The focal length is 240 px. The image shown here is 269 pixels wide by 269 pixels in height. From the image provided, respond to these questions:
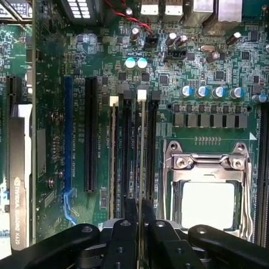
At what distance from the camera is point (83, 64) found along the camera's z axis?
188 millimetres

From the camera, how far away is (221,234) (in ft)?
0.332

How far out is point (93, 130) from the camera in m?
0.188

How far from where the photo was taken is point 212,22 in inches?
6.92

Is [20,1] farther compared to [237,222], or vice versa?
[237,222]

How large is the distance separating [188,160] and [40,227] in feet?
0.394

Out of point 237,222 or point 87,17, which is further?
point 237,222

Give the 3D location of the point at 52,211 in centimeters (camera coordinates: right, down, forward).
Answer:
(-5.4, 5.0, 15.2)

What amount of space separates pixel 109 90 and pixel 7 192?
11.3 cm

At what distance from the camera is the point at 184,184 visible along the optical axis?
0.193 meters

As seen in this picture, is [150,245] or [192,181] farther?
[192,181]

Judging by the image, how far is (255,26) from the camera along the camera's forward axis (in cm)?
19.8

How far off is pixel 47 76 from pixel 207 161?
0.137m

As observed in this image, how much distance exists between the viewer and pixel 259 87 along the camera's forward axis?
199 mm

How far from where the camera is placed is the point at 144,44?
185 millimetres

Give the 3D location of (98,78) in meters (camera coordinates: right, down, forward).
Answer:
(-0.029, -0.045, 0.189)

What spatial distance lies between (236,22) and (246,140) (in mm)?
92
